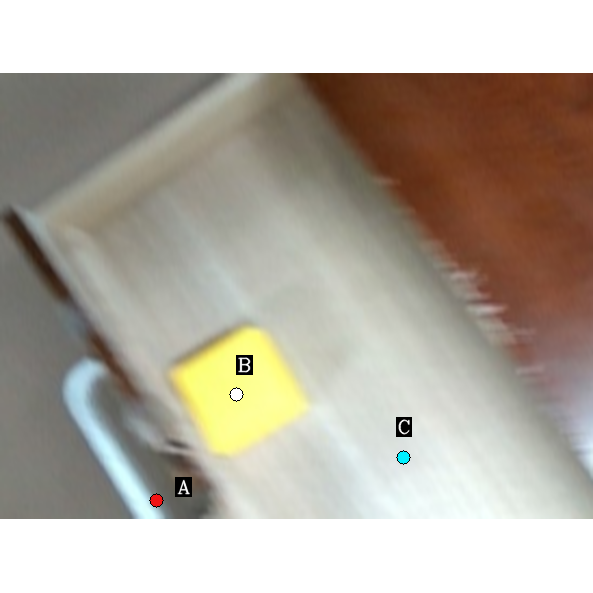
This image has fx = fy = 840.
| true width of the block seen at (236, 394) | 5.6 centimetres. |
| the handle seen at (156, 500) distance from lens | 44.0 centimetres. |
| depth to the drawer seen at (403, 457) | 45.5 centimetres. |
